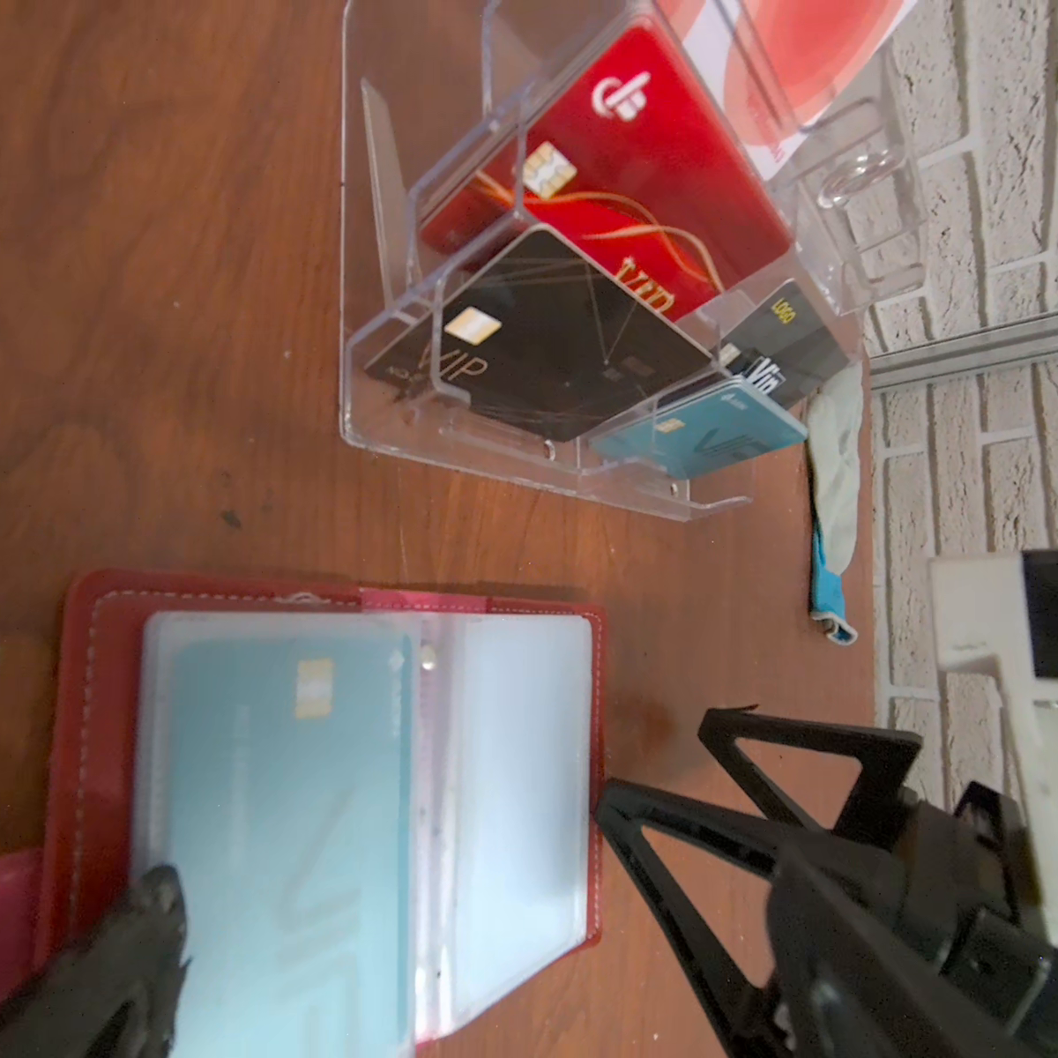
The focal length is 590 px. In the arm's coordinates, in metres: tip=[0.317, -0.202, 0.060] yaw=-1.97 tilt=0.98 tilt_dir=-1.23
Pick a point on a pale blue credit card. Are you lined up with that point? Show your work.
Pale blue credit card: at (726, 424)
Spot straight below the gripper: (327, 837)
Offset right in the picture ≈ 0.141 m
Offset up in the picture ≈ 0.108 m
Picture right, in the arm's axes = (cos(yaw), sin(yaw)) = (cos(-1.97), sin(-1.97)) = (-0.389, -0.921)
Picture up, in the arm's axes = (-sin(yaw), cos(yaw)) = (0.921, -0.389)
Move = offset right * picture right + offset up * picture up = 0.141 * (-0.389, -0.921) + 0.108 * (0.921, -0.389) = (0.045, -0.172) m
Target = tip + move = (0.317, -0.202) + (0.045, -0.172) = (0.362, -0.374) m
Distance to move = sqrt(0.045^2 + (-0.172)^2) = 0.178 m
Lined up (within 0.02 m)? 0.178 >= 0.02, so no
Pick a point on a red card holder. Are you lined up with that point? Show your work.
Red card holder: at (115, 600)
Spot straight below the gripper: (327, 837)
Offset right in the picture ≈ -0.040 m
Offset up in the picture ≈ 0.044 m
Picture right, in the arm's axes = (cos(yaw), sin(yaw)) = (cos(-1.97), sin(-1.97)) = (-0.389, -0.921)
Picture up, in the arm's axes = (-sin(yaw), cos(yaw)) = (0.921, -0.389)
Move = offset right * picture right + offset up * picture up = -0.040 * (-0.389, -0.921) + 0.044 * (0.921, -0.389) = (0.056, 0.020) m
Target = tip + move = (0.317, -0.202) + (0.056, 0.020) = (0.373, -0.182) m
Distance to move = sqrt(0.056^2 + 0.020^2) = 0.059 m
Lined up (within 0.02 m)? 0.059 >= 0.02, so no
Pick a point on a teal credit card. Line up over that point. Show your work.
Teal credit card: at (274, 736)
Spot straight below the gripper: (327, 837)
Offset right in the picture ≈ -0.013 m
Offset up in the picture ≈ 0.021 m
Picture right, in the arm's axes = (cos(yaw), sin(yaw)) = (cos(-1.97), sin(-1.97)) = (-0.389, -0.921)
Picture up, in the arm's axes = (-sin(yaw), cos(yaw)) = (0.921, -0.389)
Move = offset right * picture right + offset up * picture up = -0.013 * (-0.389, -0.921) + 0.021 * (0.921, -0.389) = (0.024, 0.004) m
Target = tip + move = (0.317, -0.202) + (0.024, 0.004) = (0.341, -0.198) m
Distance to move = sqrt(0.024^2 + 0.004^2) = 0.024 m
Already lined up (within 0.02 m)? 0.024 >= 0.02, so no
